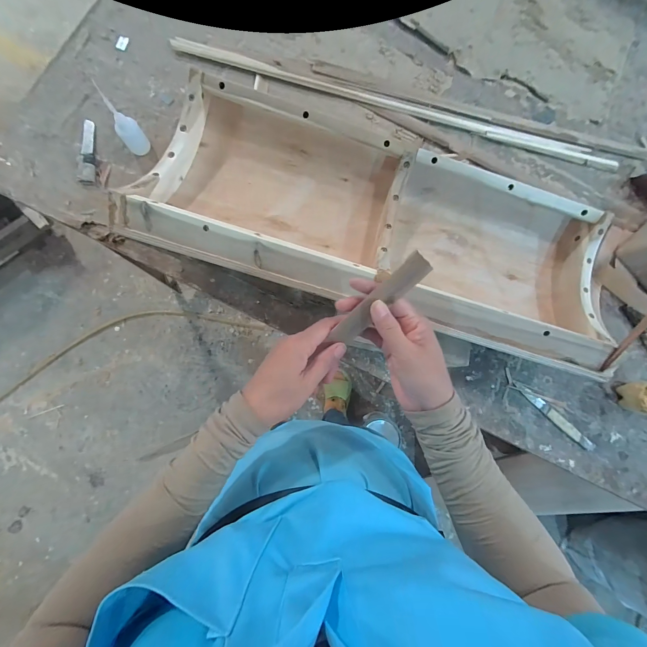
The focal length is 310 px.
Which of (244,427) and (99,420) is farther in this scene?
(99,420)

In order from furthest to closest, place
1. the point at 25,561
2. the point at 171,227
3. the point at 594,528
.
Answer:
the point at 594,528
the point at 25,561
the point at 171,227

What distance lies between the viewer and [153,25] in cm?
54.5

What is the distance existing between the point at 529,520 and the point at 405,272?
0.263 metres

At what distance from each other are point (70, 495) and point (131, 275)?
34.33 inches

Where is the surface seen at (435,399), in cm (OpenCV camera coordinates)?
(10.0, 6.8, 27.7)

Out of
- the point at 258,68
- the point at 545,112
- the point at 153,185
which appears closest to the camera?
the point at 153,185

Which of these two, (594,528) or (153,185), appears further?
(594,528)

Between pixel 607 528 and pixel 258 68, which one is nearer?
pixel 258 68

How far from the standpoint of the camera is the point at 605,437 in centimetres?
53.7

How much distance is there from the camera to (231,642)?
157 mm

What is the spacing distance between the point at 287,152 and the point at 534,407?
60.6 centimetres

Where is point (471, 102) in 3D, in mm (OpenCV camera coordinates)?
(292, -436, 609)

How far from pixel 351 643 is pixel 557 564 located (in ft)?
0.805

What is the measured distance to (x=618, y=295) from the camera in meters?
0.566

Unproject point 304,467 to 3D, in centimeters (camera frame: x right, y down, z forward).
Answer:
(-2.0, 15.4, 33.2)

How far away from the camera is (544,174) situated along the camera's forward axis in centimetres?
60.0

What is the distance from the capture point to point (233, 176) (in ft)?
1.686

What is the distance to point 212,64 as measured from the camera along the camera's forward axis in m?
0.544

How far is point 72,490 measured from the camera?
3.814ft

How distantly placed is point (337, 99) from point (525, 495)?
48.70 inches

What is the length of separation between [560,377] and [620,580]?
1275mm

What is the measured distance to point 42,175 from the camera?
0.491 m
